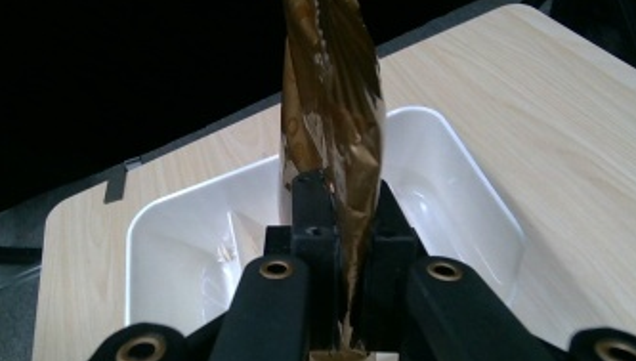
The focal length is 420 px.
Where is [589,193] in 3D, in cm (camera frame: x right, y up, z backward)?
(20.9, -1.0, -33.3)

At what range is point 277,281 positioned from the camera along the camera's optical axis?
0.069 meters

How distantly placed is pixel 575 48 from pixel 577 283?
256mm

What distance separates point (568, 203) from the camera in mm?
332

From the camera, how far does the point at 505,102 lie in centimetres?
40.7

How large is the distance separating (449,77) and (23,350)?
1.334 meters

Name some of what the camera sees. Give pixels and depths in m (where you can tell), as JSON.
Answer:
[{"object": "white bin", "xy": [470, 193], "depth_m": 0.279}, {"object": "packet", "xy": [329, 86]}]

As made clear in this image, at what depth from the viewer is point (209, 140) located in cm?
46.6

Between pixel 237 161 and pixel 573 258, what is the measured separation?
308 mm

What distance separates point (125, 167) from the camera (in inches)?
18.90

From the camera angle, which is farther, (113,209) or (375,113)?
(113,209)

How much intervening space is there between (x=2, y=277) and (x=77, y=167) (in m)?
0.470

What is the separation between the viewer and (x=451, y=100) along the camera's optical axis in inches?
16.70

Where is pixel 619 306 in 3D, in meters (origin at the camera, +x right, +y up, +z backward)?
(0.196, -0.082, -0.282)

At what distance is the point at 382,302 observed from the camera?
0.082 m

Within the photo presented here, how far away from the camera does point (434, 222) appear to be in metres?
0.341

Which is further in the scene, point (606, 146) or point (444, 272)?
point (606, 146)

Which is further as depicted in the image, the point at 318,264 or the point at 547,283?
the point at 547,283
